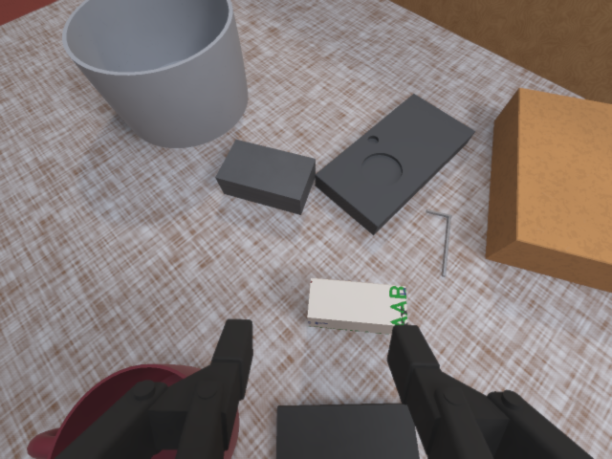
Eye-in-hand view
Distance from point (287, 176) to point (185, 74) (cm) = 12
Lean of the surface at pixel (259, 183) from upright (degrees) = 89
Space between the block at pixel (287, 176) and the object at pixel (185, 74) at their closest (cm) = 4
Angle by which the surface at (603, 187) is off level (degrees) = 0
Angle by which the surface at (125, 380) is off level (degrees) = 89
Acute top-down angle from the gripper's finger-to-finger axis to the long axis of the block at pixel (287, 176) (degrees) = 16
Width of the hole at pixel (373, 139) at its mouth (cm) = 1
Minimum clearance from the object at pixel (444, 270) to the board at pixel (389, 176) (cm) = 2
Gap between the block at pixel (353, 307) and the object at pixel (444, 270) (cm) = 5
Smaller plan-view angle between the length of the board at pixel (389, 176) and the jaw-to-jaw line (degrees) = 46
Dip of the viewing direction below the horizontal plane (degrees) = 65
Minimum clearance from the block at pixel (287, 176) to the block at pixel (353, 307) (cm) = 8
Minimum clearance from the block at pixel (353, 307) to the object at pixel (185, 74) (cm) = 19
